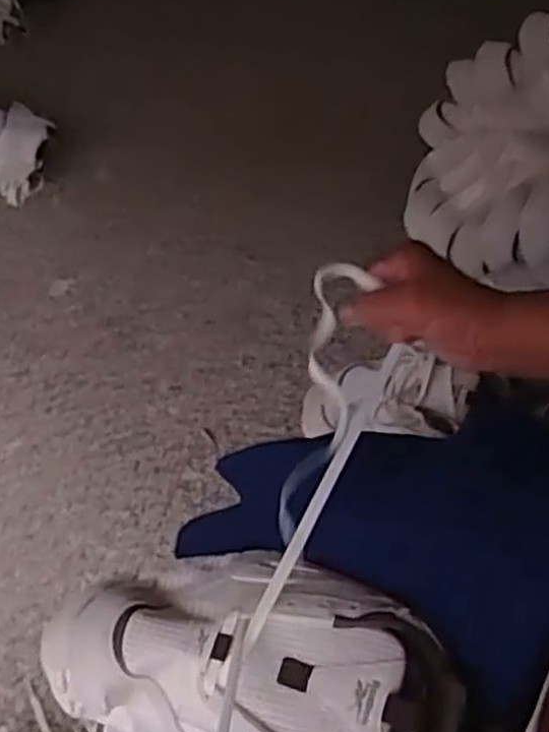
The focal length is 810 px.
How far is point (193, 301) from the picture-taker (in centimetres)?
120.6

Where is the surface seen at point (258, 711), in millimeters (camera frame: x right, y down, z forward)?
(-8, 193, 446)

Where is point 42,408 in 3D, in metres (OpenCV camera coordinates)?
(-0.321, 0.060, 1.139)

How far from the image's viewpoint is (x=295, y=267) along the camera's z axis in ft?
3.949

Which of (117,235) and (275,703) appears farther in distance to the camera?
(117,235)

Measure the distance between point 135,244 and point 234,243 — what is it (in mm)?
160

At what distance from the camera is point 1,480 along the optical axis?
1.080m

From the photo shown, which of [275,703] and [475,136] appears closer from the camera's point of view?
[275,703]

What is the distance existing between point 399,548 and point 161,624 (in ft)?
0.553

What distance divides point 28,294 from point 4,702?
0.604 meters

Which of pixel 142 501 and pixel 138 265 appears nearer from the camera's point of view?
pixel 142 501

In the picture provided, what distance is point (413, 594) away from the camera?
54.2 centimetres

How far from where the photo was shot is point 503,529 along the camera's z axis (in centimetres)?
53.6

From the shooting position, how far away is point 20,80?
1.683m

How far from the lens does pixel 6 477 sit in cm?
108.0

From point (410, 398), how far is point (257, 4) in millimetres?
1059

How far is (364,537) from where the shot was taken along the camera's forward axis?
0.547 metres

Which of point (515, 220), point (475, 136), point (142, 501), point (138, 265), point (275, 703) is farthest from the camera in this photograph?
point (138, 265)

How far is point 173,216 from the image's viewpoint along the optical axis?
1.286 meters

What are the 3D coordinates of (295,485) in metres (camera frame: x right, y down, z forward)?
(0.012, 0.066, 0.443)

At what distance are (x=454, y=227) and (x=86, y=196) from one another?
694 millimetres

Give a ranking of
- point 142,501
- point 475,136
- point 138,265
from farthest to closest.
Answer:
1. point 138,265
2. point 142,501
3. point 475,136

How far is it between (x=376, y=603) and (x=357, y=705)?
59mm
